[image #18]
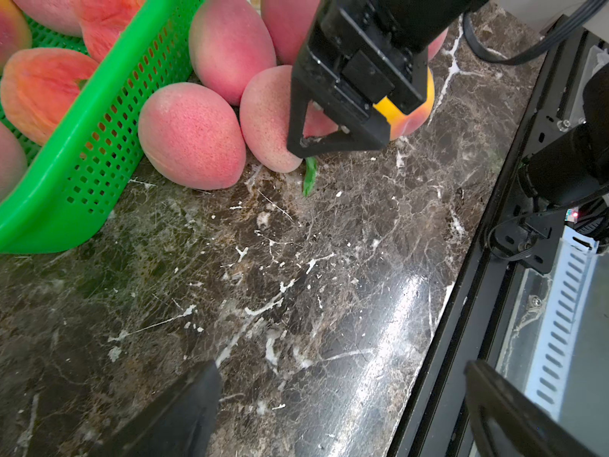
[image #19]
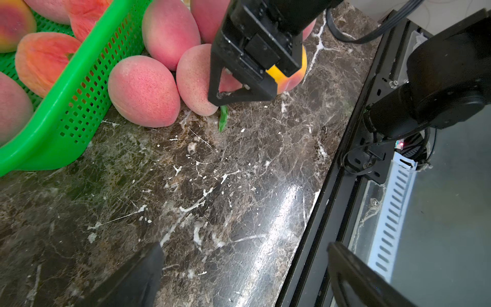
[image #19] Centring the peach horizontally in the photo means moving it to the right.
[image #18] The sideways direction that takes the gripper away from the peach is right.
